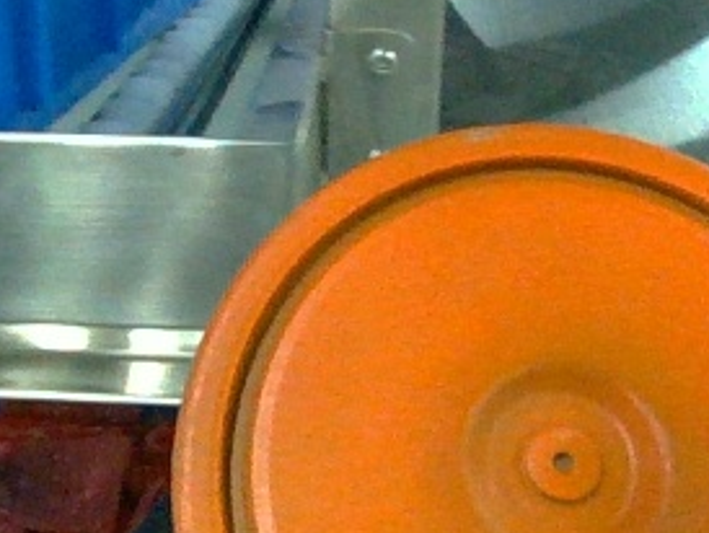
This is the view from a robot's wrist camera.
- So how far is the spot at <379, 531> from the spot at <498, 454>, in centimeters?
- 0.9 centimeters
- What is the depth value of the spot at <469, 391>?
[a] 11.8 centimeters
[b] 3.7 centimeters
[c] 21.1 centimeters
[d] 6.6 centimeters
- [d]
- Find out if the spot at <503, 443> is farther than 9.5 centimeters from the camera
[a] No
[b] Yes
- [a]
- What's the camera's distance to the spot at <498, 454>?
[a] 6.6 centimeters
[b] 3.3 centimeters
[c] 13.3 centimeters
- [a]
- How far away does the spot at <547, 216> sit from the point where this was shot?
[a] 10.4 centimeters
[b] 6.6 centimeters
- [b]
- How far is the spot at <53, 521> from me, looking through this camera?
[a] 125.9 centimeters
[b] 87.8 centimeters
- [b]
